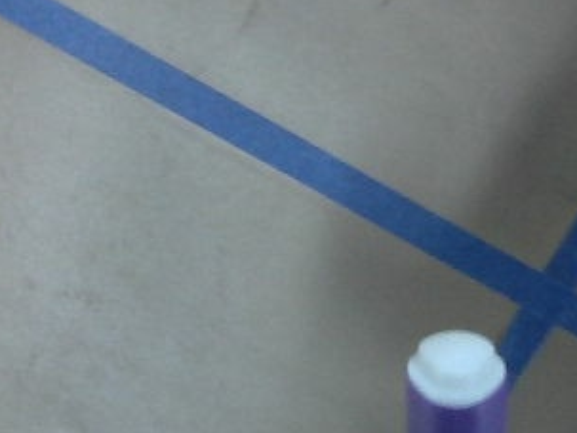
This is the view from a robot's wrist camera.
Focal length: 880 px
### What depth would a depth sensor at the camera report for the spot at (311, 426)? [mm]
About 236 millimeters.

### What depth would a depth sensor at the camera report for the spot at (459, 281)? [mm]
About 221 millimeters.

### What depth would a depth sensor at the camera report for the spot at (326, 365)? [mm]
About 232 millimeters.

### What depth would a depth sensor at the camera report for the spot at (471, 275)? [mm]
About 221 millimeters.

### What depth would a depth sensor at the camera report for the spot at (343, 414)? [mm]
About 235 millimeters.

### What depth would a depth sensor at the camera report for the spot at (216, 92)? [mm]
About 217 millimeters.

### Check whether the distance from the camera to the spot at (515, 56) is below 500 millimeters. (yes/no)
Yes

